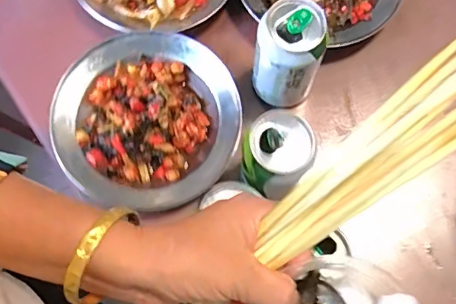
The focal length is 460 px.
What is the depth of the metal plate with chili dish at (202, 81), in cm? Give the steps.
Endpoints: (49, 122), (243, 122)
Physical size ≈ 20.4 cm
Apparent size = 243 - 49 = 194 px
Depth = focal length · physical size / apparent size = 460 · 20.4 / 194 = 48.4 cm
